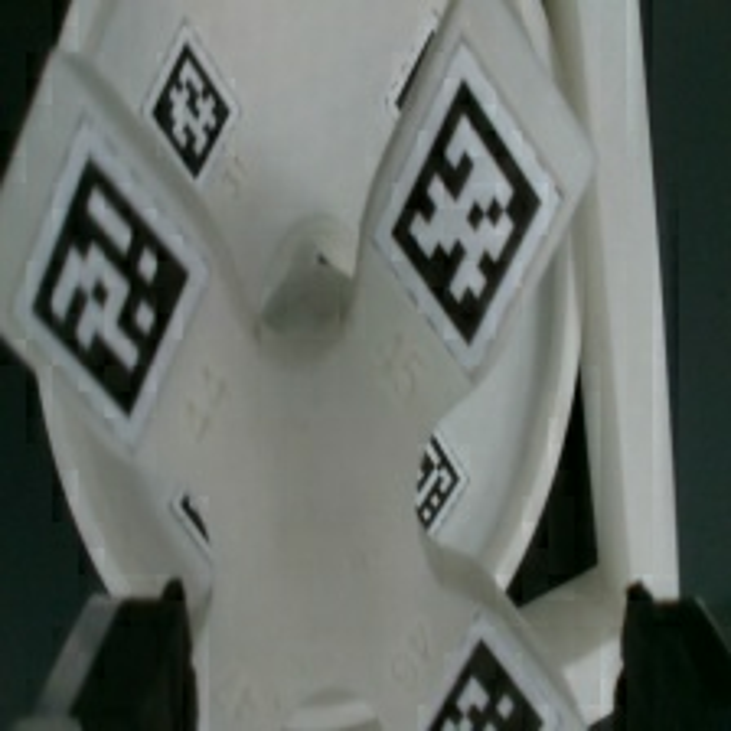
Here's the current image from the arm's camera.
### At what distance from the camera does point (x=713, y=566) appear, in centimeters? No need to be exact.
About 25 centimeters

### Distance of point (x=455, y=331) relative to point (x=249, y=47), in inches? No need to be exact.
About 5 inches

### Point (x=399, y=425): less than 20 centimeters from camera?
Yes

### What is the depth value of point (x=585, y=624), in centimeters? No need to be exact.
About 23 centimeters

